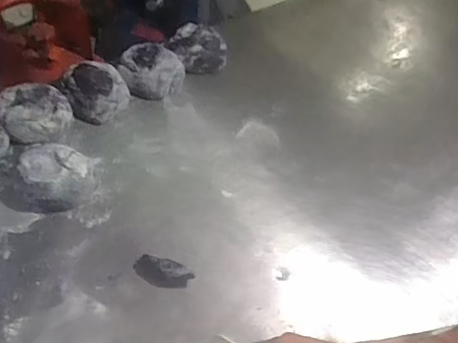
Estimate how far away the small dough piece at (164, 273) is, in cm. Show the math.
Endpoints: (133, 265), (194, 278)
Real size ≈ 8.7 cm
Size in the image = √((194 - 133)² + (278 - 265)²) = 62 px
Focal length ≈ 490 px
Depth = focal length · real size / size in the image = 490 · 8.7 / 62 = 68.8 cm
